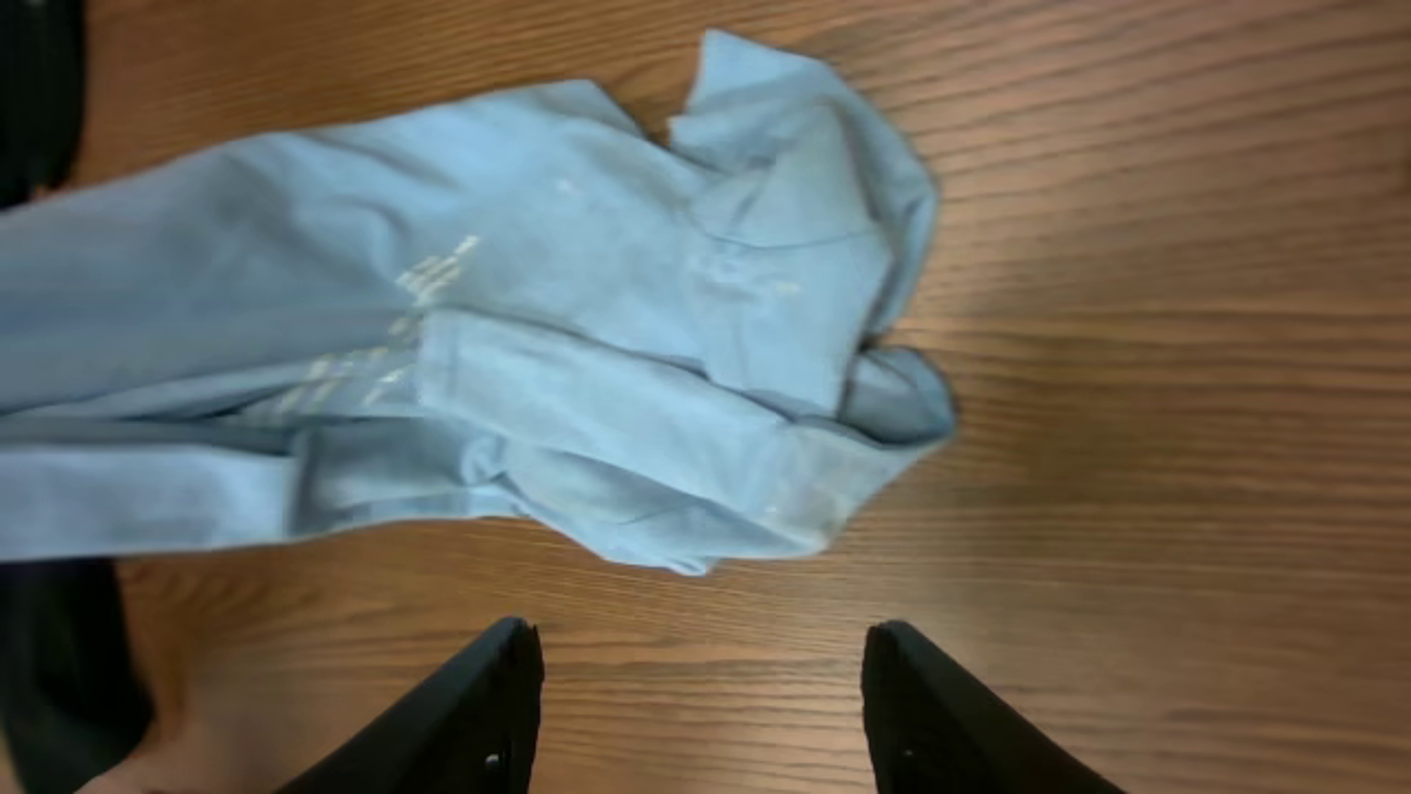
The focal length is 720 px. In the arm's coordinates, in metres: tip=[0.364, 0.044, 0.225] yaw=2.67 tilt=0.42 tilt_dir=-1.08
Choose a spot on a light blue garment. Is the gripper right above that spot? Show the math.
Light blue garment: at (457, 309)
Where the gripper would land: (885, 379)
Error right in the image ≈ -0.196 m
Error up in the image ≈ 0.025 m
Image right, in the arm's axes = (cos(yaw), sin(yaw)) = (cos(2.67), sin(2.67)) = (-0.891, 0.454)
Image up, in the arm's axes = (-sin(yaw), cos(yaw)) = (-0.454, -0.891)
Move = error right · image right + error up · image up = -0.196 · (-0.891, 0.454) + 0.025 · (-0.454, -0.891) = (0.163, -0.111) m
Target = tip + move = (0.364, 0.044) + (0.163, -0.111) = (0.527, -0.067) m
Length of the move = √(0.163² + (-0.111)²) = 0.197 m
Lined up (within 0.02 m)? 0.197 ≥ 0.02, so no
